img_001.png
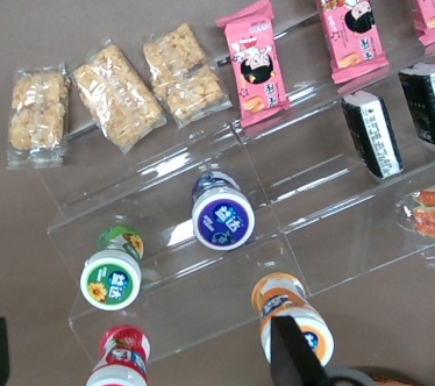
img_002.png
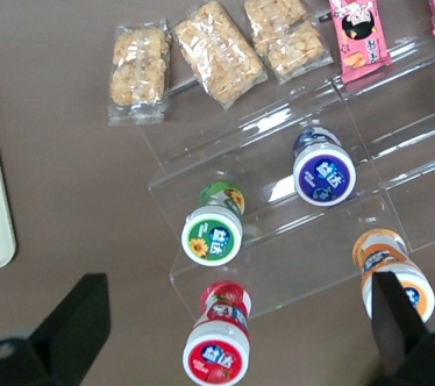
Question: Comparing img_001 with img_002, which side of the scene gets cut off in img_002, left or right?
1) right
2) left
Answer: 1

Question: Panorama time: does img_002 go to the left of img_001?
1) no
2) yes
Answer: 2

